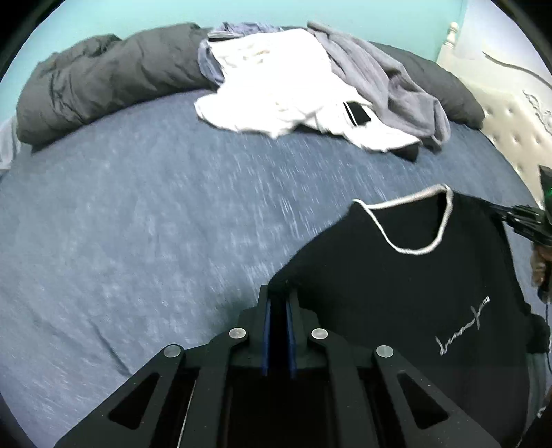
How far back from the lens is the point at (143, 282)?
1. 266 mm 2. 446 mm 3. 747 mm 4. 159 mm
4.
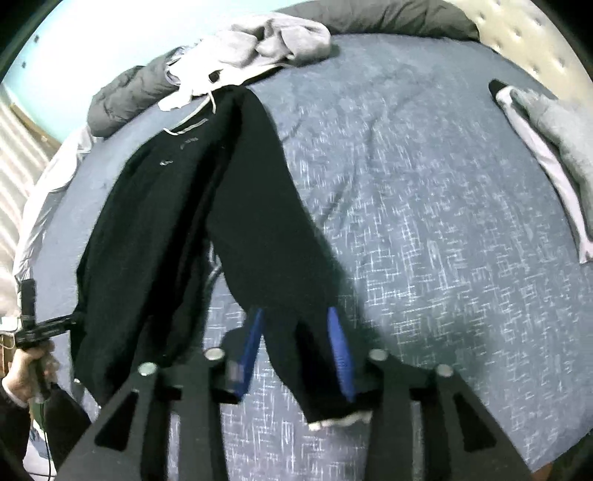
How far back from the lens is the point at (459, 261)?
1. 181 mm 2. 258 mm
1.
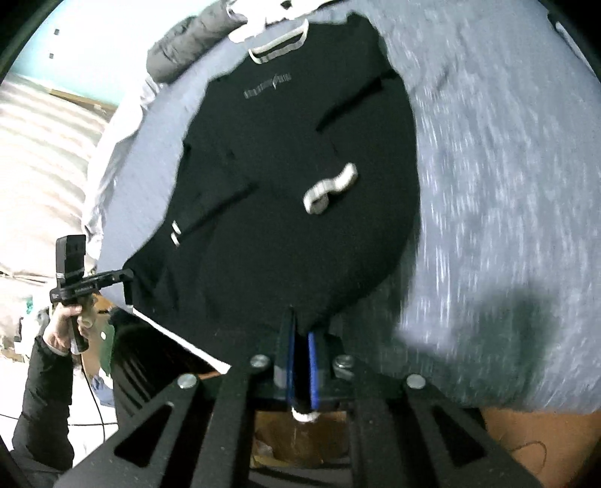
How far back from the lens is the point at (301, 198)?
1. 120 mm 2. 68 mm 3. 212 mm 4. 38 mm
3.
